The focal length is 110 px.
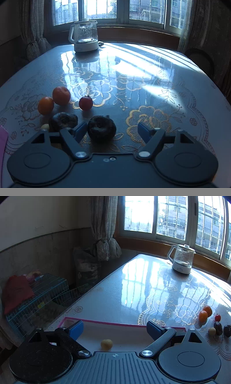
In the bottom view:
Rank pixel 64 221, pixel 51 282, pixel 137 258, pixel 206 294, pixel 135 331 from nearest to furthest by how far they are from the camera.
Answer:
1. pixel 135 331
2. pixel 206 294
3. pixel 137 258
4. pixel 51 282
5. pixel 64 221

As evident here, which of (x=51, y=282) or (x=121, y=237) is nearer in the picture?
(x=51, y=282)

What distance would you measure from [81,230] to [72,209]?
39.8 cm

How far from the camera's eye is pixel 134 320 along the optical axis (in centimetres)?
28.2

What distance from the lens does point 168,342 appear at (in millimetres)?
74

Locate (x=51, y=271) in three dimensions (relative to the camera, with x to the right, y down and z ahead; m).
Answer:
(-0.881, -0.337, 1.277)

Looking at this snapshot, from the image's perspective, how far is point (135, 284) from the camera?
434 millimetres

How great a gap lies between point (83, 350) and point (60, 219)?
166.7cm

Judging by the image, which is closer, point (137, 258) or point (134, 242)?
point (137, 258)

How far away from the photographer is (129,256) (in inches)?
51.27

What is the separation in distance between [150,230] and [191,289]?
102.3 cm

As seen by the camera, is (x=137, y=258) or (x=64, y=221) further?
(x=64, y=221)

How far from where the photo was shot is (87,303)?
13.16 inches

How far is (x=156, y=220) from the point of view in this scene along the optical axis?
3.209ft

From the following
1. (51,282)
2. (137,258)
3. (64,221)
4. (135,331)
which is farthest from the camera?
(64,221)

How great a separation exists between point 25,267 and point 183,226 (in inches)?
76.34

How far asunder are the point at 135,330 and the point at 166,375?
0.197 meters

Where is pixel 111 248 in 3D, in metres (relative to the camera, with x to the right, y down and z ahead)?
(-0.044, -0.574, 1.213)

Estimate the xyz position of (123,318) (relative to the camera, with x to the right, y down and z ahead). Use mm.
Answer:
(22, 61, 285)

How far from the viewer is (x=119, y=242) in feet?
4.156

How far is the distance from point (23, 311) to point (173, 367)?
1017 mm

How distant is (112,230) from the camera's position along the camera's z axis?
3.832 ft

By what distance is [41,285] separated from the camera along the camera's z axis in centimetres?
93.7
